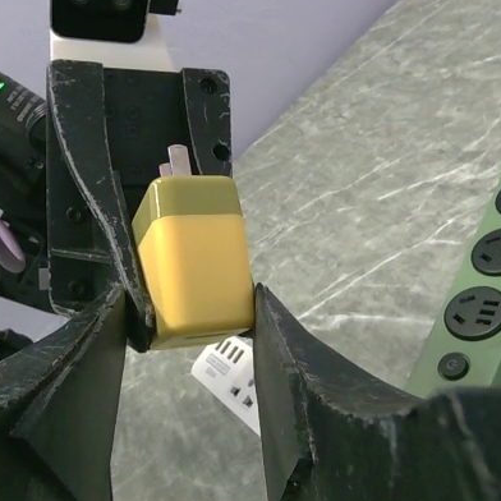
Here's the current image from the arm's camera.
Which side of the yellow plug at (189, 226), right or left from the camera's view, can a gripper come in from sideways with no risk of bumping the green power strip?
left
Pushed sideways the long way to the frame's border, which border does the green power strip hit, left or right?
left
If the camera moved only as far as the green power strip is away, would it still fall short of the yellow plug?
no
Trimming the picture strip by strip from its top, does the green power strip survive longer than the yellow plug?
yes
